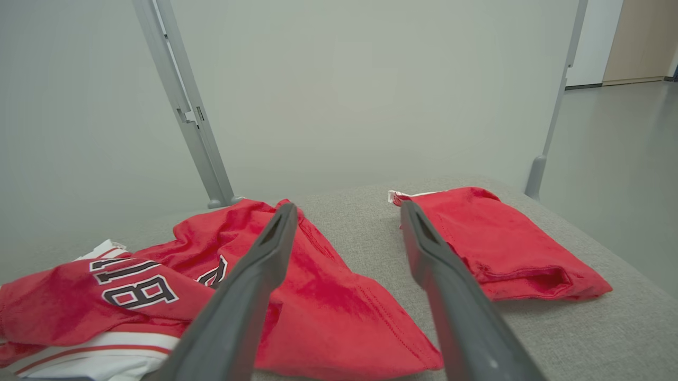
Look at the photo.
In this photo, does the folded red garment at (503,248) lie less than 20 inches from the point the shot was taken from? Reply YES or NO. YES
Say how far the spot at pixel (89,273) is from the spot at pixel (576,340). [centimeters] ~42.4 centimeters
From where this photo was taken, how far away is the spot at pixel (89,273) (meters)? ~0.230 meters
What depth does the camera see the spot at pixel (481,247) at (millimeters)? ~249 millimeters
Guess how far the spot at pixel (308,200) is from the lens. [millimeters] ~462 millimeters
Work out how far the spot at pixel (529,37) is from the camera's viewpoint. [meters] ~0.644 meters
